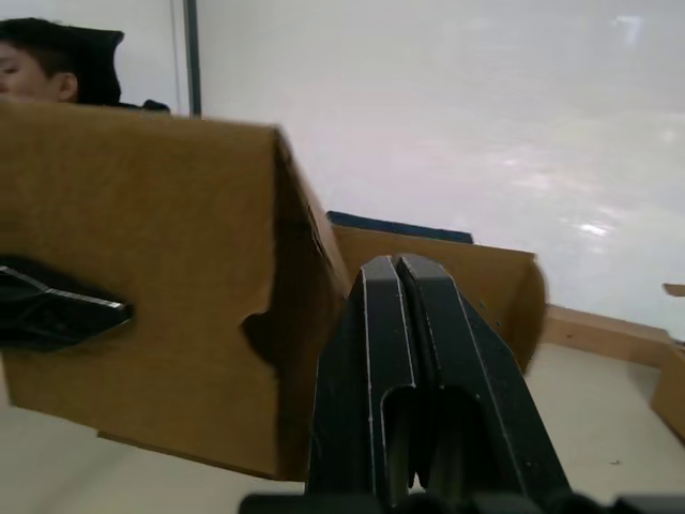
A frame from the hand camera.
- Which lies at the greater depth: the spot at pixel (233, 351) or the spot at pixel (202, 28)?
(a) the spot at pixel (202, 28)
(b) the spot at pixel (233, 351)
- a
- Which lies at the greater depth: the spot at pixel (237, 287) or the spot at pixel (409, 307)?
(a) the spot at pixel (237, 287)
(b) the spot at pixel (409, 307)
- a
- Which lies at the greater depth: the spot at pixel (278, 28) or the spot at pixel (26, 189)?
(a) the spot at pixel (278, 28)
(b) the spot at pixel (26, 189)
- a
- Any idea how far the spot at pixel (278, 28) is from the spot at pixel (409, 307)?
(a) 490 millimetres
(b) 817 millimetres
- b
